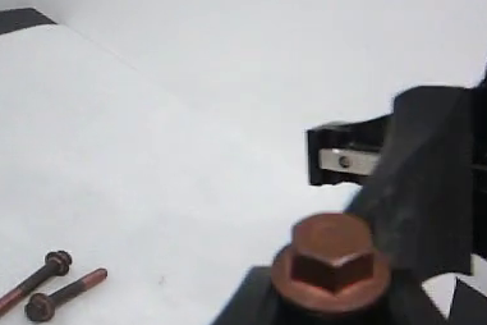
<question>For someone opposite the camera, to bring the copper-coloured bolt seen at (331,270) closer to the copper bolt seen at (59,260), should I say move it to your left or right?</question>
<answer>right</answer>
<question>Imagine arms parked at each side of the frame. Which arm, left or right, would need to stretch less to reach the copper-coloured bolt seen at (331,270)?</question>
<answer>right</answer>
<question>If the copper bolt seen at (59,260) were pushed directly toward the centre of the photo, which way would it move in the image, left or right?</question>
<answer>right</answer>
